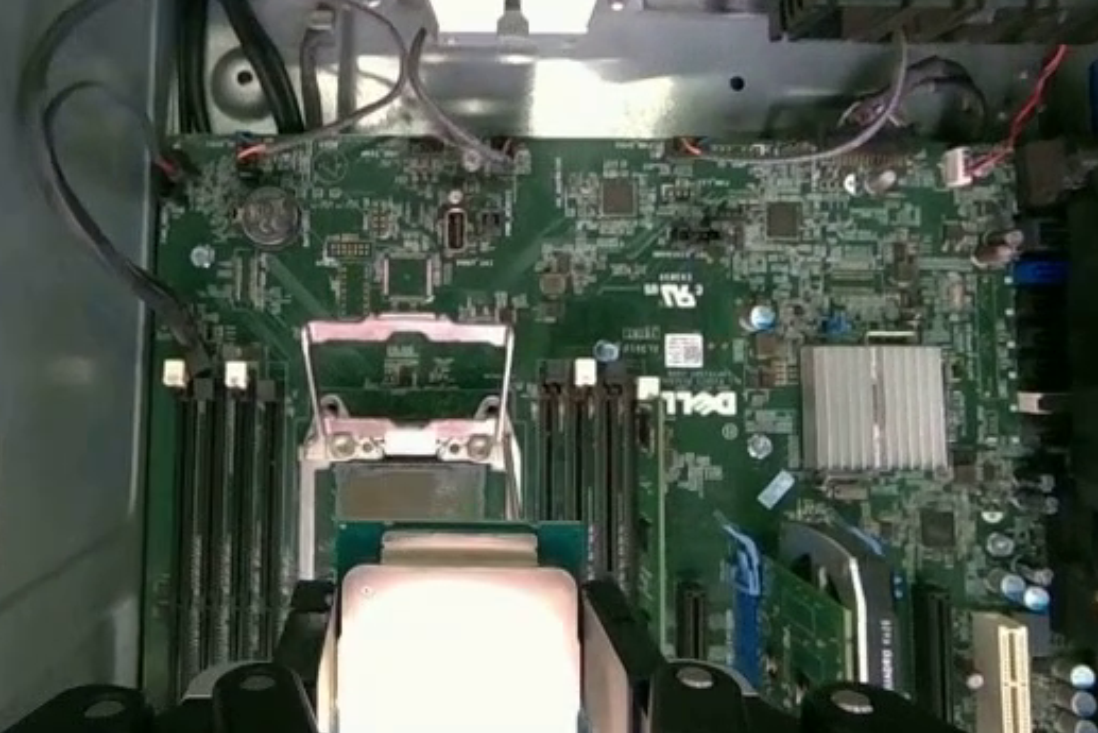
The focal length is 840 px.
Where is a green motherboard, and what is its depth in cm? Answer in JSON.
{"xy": [735, 313], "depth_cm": 29.3}
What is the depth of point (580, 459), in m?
0.285
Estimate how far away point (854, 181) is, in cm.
29.7
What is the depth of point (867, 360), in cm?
28.3
